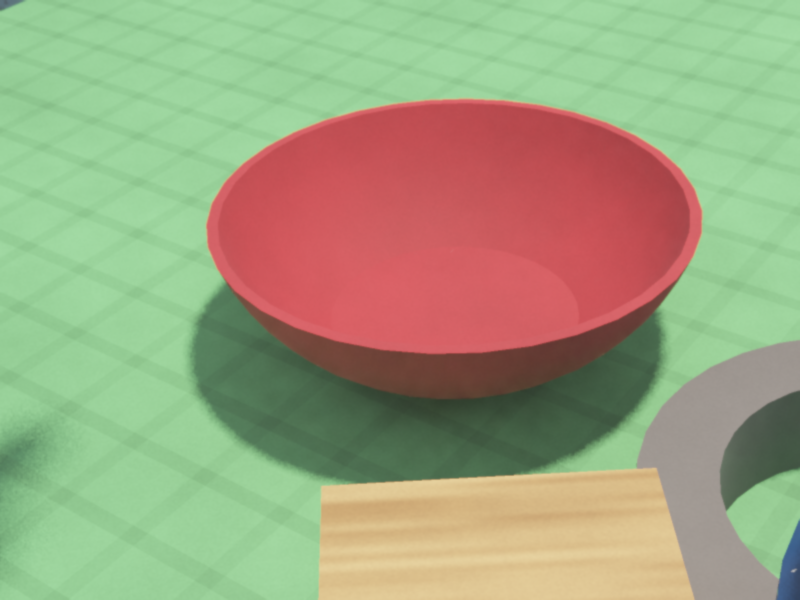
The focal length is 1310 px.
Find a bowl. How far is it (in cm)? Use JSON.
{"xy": [454, 243], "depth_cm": 38.4}
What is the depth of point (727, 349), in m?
0.34
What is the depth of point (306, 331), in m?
0.29
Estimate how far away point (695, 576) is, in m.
0.25
